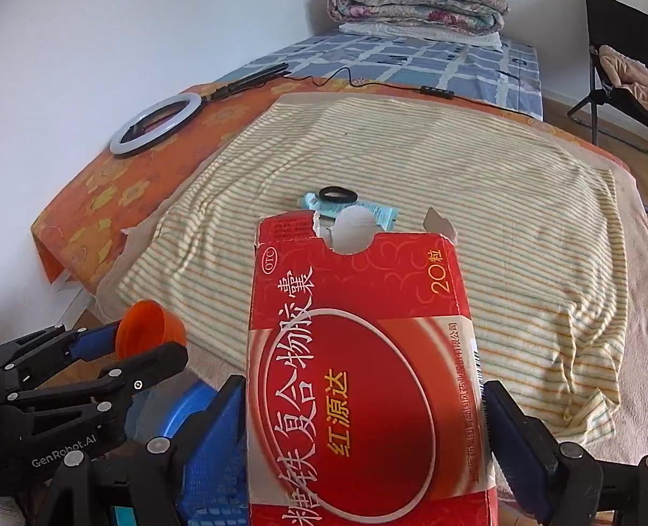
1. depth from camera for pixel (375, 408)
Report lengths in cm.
Maybe 8.2 cm.
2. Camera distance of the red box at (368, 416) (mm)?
81 mm, roughly.
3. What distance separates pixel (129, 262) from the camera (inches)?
Depth: 14.1 in.
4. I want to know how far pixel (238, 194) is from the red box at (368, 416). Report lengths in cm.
About 35.9 cm apart.
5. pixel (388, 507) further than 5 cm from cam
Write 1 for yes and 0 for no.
1
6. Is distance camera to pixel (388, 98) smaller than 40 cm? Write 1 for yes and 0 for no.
0
